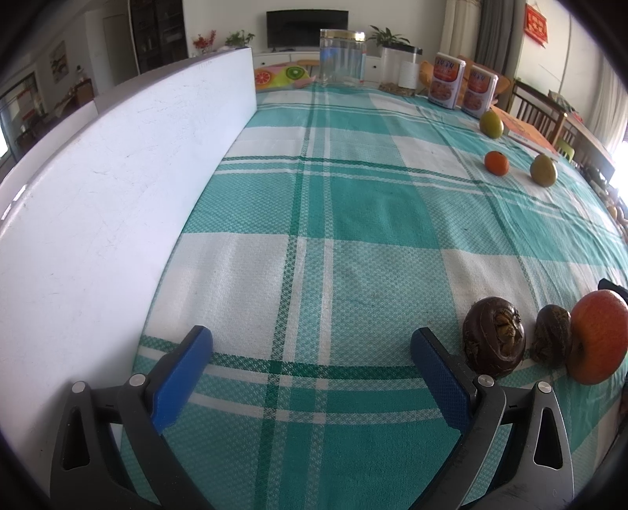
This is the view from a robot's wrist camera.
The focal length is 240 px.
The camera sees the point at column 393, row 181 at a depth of 19.3 cm.
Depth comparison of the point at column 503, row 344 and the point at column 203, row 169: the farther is the point at column 203, row 169.
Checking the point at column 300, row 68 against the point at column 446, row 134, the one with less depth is the point at column 446, row 134.
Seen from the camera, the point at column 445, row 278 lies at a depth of 13.6 cm.
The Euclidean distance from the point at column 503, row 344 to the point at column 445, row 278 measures 5.9 cm.
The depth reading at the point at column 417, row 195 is 18.2 cm.
